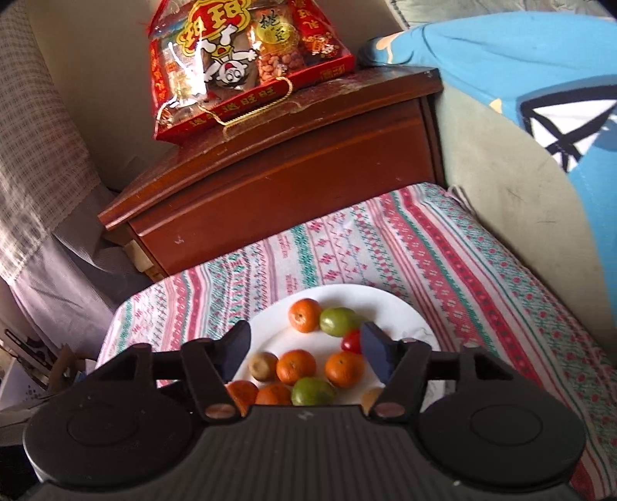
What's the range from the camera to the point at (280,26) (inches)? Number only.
14.4
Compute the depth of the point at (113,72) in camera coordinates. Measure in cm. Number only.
51.5
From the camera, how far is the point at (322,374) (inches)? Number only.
9.1
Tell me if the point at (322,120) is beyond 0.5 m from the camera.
no
